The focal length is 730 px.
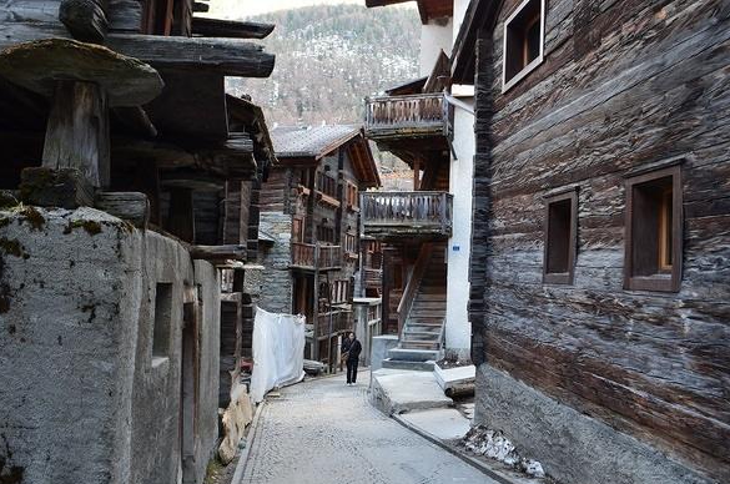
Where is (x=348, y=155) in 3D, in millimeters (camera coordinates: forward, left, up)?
(38093, 849, 4526)

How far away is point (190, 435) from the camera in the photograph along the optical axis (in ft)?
26.7

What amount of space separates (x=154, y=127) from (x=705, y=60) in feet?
14.2

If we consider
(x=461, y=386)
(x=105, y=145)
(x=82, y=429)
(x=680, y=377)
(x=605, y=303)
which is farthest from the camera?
(x=461, y=386)

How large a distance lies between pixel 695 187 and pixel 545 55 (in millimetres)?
4135

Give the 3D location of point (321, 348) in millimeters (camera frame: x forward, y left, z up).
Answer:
(34930, 2095, -5112)

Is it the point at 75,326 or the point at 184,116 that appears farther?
the point at 184,116

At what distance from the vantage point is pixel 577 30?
322 inches

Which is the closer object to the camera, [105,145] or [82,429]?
[82,429]

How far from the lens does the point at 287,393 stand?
74.5 feet

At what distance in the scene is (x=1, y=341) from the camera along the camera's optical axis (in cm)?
394

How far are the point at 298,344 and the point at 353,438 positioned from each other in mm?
12997

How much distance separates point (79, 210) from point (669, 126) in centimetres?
456

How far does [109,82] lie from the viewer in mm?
4477

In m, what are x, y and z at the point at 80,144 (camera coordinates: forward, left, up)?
(4.38, 1.72, 0.59)

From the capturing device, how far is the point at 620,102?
6.95 m

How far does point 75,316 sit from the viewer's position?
4.01m

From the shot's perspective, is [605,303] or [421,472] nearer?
[605,303]

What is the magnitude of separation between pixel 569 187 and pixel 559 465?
309 centimetres

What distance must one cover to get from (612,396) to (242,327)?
12.1m

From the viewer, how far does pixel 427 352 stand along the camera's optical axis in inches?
813

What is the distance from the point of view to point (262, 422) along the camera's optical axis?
1558 cm

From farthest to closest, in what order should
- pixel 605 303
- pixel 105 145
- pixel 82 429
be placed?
pixel 605 303
pixel 105 145
pixel 82 429
